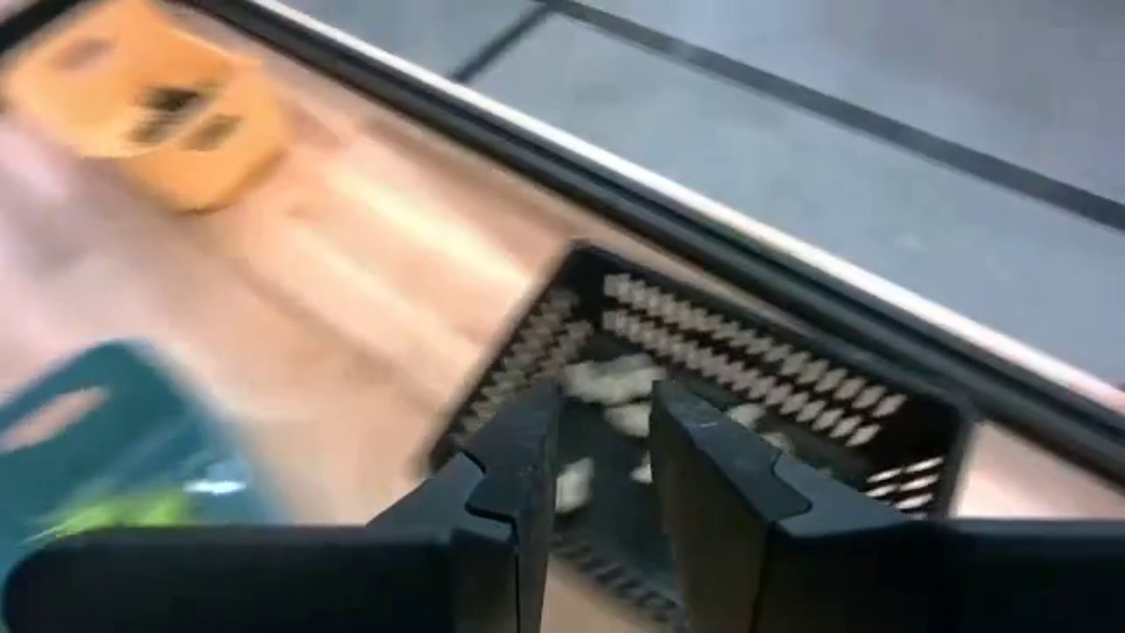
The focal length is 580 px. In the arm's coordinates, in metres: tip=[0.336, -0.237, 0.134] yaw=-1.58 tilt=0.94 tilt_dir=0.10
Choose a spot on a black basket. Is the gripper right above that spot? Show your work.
Black basket: pixel (739, 378)
Going straight down, the gripper lands at: (638, 548)
Error right in the picture ≈ 0.045 m
Error up in the picture ≈ 0.061 m
Picture right, in the arm's axes = (cos(yaw), sin(yaw)) = (cos(-1.58), sin(-1.58)) = (-0.009, -1.000)
Picture up, in the arm's axes = (-sin(yaw), cos(yaw)) = (1.000, -0.009)
Move = error right * picture right + error up * picture up = 0.045 * (-0.009, -1.000) + 0.061 * (1.000, -0.009) = (0.061, -0.046) m
New position = tip + move = (0.336, -0.237) + (0.061, -0.046) = (0.397, -0.283) m
Length of the move = sqrt(0.061^2 + (-0.046)^2) = 0.076 m
Lined up (within 0.02 m)? 0.076 >= 0.02, so no
